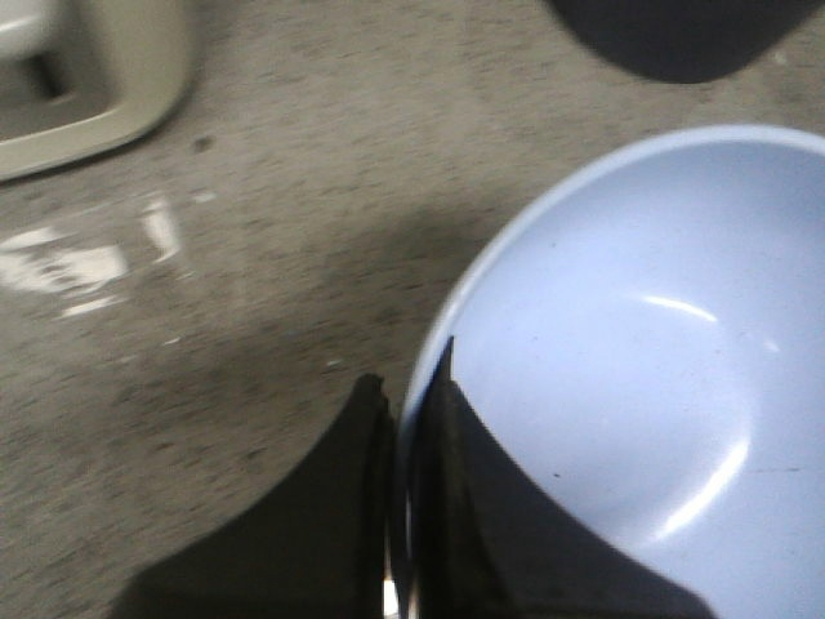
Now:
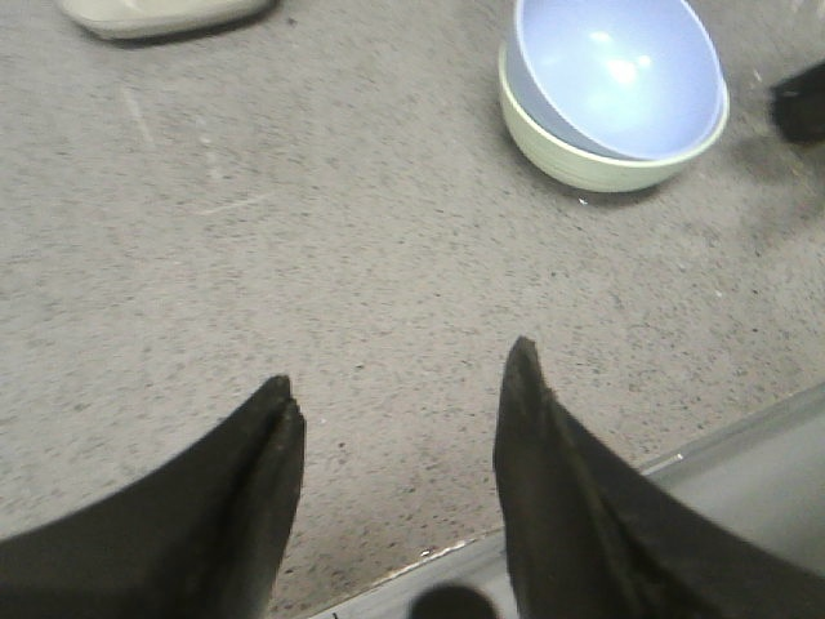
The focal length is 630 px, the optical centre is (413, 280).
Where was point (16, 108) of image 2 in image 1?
out of view
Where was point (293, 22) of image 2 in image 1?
[204, 145]
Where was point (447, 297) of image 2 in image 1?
out of view
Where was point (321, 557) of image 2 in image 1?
out of view
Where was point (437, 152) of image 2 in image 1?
hidden
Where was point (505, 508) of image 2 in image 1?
on the gripper
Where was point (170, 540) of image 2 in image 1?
on the gripper
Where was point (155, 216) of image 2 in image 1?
out of view
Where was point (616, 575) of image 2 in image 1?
on the gripper
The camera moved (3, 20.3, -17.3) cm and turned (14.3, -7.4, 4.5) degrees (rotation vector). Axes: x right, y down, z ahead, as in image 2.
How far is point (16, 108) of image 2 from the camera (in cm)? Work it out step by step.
Same point in image 1: out of view, so can't triangulate
Depth ~ 39.9 cm
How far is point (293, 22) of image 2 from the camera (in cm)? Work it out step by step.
Same point in image 1: (204, 145)
Lens distortion: small
With the camera's turn undone = (204, 145) rotated by (-14.3, 7.4, -4.5) degrees = (291, 319)
Shift in y = 319 - 22 = 297 px
Pixels from centre = 319 - 280 = 39 px
Depth = (focal length * move down - pixels from centre * move ahead) / shift = (630 * 20.3 - 39 * (-17.3)) / 297 = (12789 - (-674.7)) / 297 = 13463.7 / 297 = 45.3 cm
